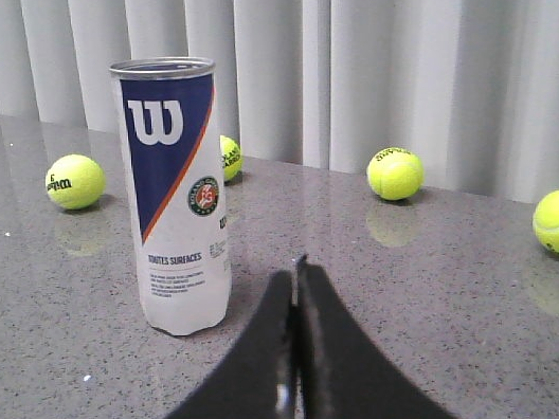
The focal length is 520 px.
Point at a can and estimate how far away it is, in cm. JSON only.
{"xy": [163, 96], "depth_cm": 33.8}
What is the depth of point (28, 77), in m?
1.09
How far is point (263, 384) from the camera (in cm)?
7.1
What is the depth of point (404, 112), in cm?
71.5
